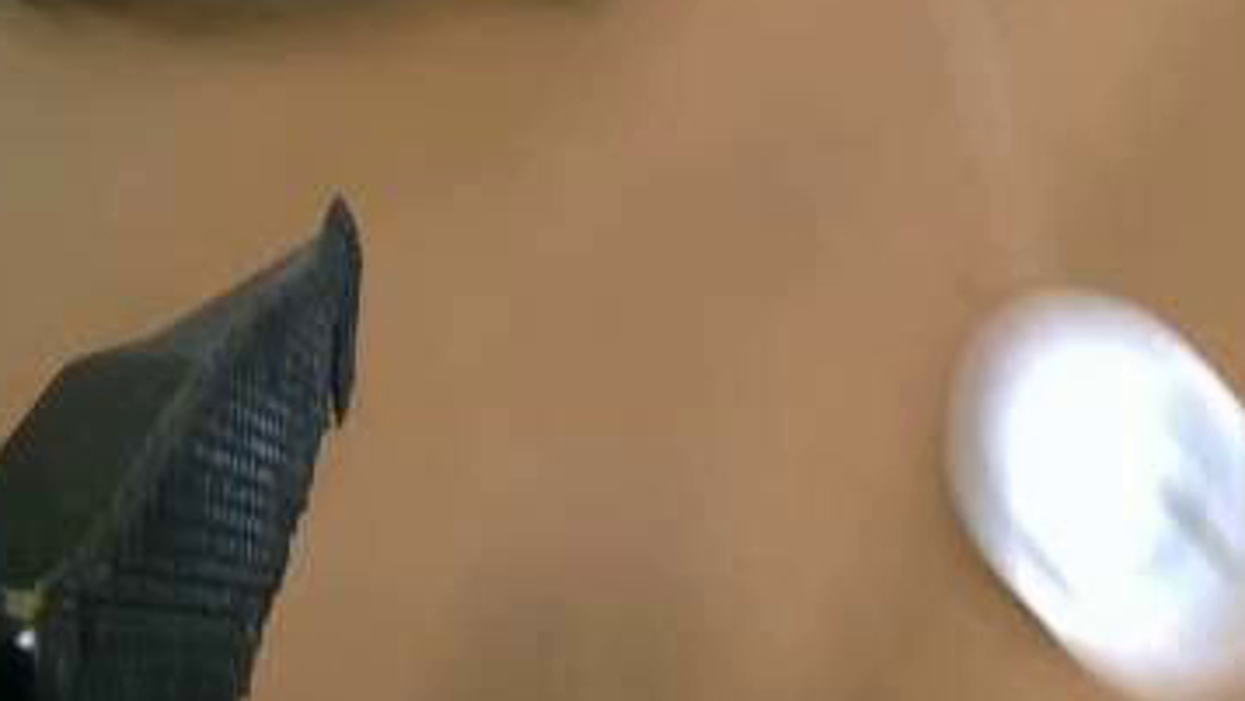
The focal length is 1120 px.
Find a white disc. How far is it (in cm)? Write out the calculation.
Pixel: (1124, 493)
Opposite edges: (1015, 595), (1236, 402)
Apparent span = √((1236 − 1015)² + (595 − 402)²) = 293 px
Actual span ≈ 9.6 cm
Distance = focal length × actual span ÷ apparent span = 1120 × 9.6 ÷ 293 = 36.7 cm
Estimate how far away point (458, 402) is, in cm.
37.5
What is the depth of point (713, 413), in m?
0.374
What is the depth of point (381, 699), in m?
0.331
